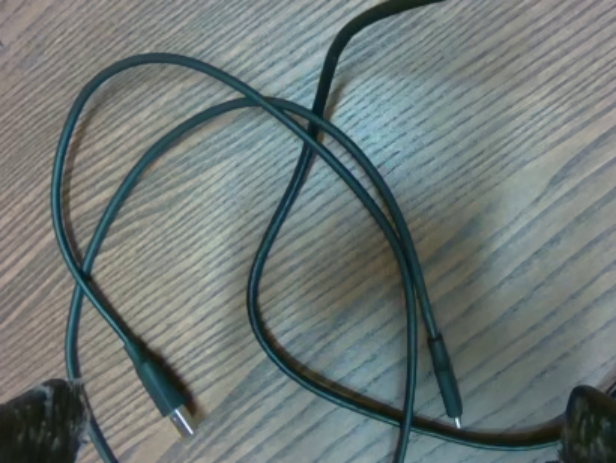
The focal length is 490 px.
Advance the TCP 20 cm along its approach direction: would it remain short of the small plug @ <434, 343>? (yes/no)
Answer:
No
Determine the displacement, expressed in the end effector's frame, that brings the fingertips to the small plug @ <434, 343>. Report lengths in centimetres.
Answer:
Using the gripper's own axes, the move from the fingertips to the small plug @ <434, 343> is 4 cm to the right, 6 cm down and 9 cm forward.
